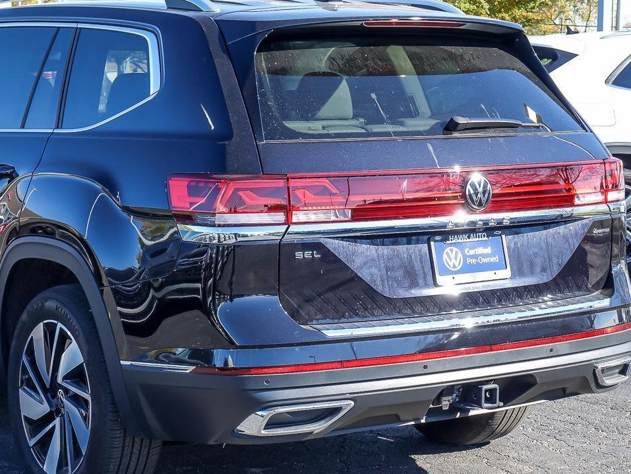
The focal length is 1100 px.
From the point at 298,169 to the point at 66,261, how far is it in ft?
3.10

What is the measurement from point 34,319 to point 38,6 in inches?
54.3

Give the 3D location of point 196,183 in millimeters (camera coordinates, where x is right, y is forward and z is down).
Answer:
(-368, 3383, -166)

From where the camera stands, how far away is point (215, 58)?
11.8 ft

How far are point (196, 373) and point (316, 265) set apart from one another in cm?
50

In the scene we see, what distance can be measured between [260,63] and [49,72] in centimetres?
111

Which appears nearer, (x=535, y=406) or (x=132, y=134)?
(x=132, y=134)

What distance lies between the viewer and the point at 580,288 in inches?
154

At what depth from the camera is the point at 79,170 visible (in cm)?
381

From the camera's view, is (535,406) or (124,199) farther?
(535,406)

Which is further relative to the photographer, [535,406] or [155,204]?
[535,406]

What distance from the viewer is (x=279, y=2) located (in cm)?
424

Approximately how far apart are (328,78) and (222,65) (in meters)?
0.36

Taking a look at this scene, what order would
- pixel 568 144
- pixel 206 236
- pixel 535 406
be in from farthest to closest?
pixel 535 406, pixel 568 144, pixel 206 236

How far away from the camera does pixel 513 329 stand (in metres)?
3.66

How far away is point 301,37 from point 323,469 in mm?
1798

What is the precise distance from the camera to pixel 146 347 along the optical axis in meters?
3.48

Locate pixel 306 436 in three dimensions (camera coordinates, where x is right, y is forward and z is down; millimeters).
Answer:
(-27, 3430, 622)

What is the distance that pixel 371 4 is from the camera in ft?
14.6

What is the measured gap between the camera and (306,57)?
3700mm

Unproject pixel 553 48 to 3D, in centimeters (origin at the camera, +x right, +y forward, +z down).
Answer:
(208, 970, -165)

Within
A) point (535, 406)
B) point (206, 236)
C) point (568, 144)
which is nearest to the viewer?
point (206, 236)

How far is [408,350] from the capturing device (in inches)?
136
